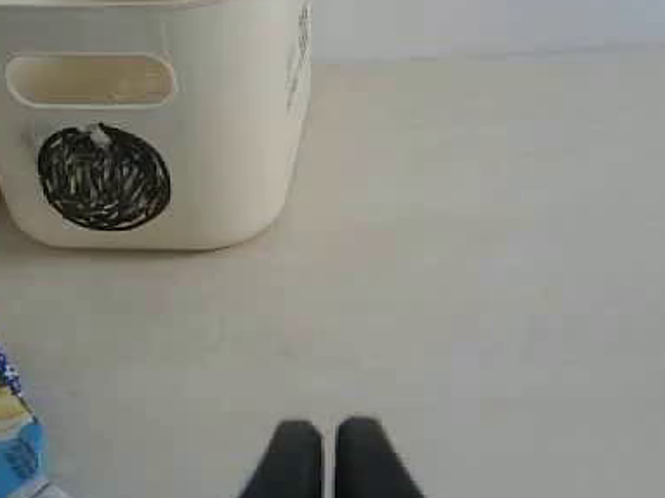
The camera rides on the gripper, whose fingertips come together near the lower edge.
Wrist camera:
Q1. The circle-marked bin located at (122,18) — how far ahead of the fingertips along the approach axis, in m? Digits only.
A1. 0.287

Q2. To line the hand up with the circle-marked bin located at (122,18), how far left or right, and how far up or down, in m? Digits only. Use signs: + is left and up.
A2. +0.092, +0.034

